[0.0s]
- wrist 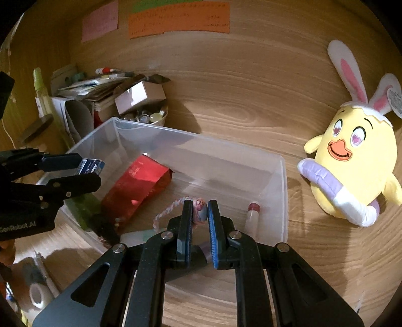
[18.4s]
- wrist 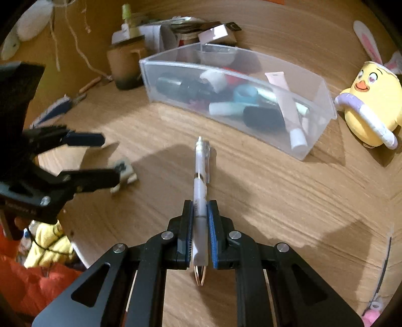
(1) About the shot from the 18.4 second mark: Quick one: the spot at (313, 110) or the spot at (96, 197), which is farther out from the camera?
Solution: The spot at (96, 197)
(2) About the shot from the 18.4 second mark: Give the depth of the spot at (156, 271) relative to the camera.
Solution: 52 millimetres
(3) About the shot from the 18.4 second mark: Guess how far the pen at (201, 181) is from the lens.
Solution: 136 millimetres
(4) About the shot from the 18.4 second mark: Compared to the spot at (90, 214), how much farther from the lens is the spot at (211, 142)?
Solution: 52 millimetres
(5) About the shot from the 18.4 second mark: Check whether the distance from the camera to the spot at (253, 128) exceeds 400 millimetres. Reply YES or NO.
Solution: NO
